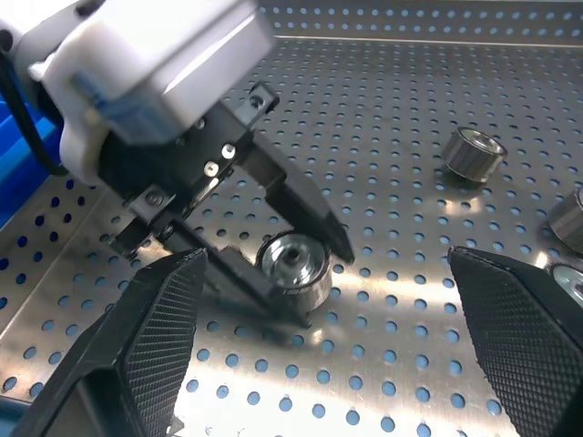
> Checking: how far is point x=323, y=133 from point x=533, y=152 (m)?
~0.165 meters
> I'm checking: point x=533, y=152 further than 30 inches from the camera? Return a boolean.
False
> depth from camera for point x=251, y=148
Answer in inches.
~6.4 inches
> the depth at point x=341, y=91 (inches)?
~13.6 inches
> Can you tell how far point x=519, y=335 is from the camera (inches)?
~2.8 inches
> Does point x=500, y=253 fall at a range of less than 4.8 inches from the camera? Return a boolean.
False
